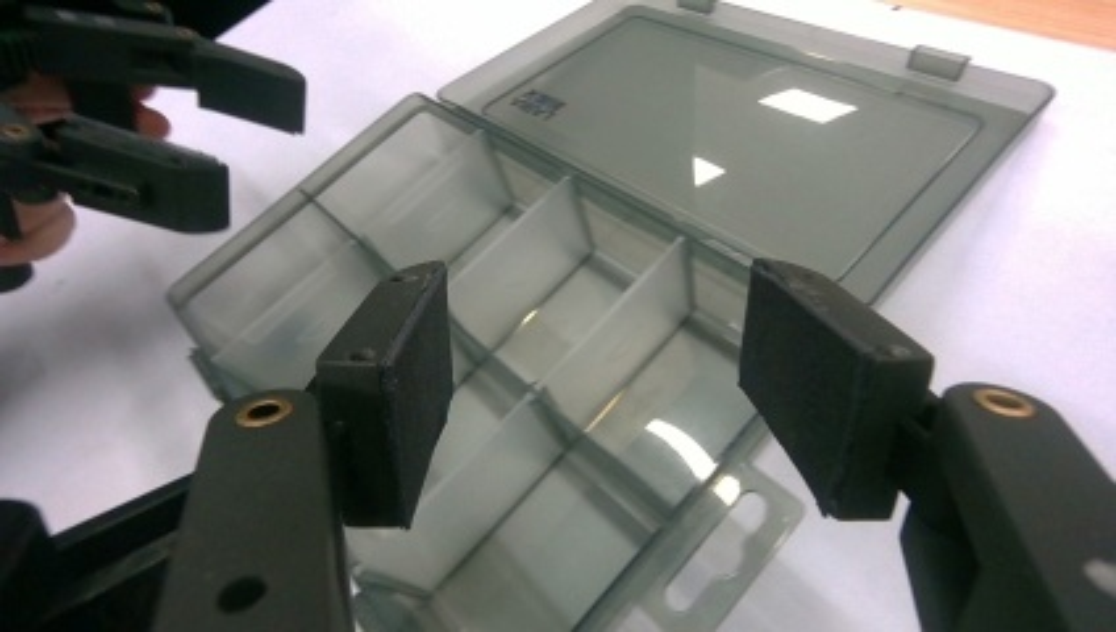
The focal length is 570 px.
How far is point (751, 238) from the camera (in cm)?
21.2
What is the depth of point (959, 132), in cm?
21.3
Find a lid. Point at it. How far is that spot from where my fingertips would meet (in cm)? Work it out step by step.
Where the fingertips would meet: pixel (602, 349), depth ≈ 11.2 cm
Lid: pixel (804, 138), depth ≈ 23.2 cm
Forward = object depth - fingertip depth = 23.2 - 11.2 = 12.0 cm
Right of the fingertips ≈ 9.1 cm
Down from the fingertips ≈ -7.9 cm
Distance = √(forward² + right² + down²) = √(12.0² + 9.1² + (-7.9)²) = 17.0 cm
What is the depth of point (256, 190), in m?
0.308
